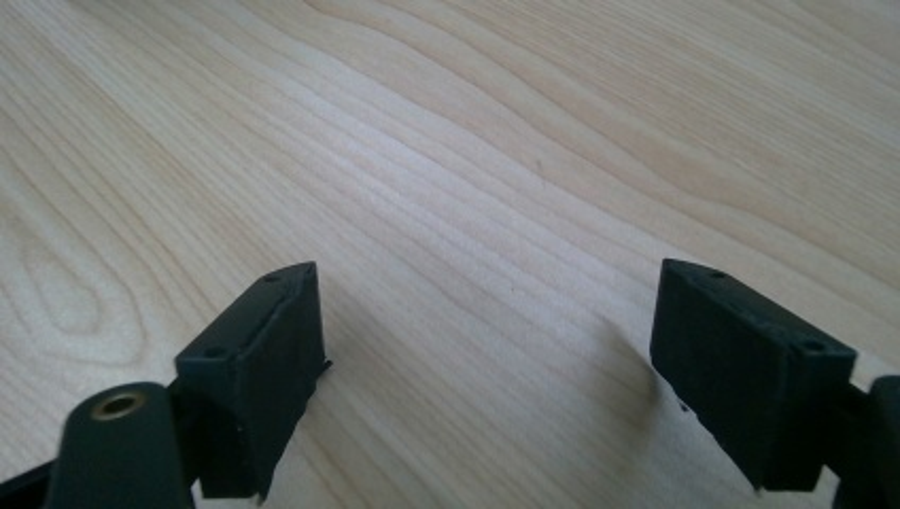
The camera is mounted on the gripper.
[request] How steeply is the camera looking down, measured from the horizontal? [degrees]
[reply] 64°
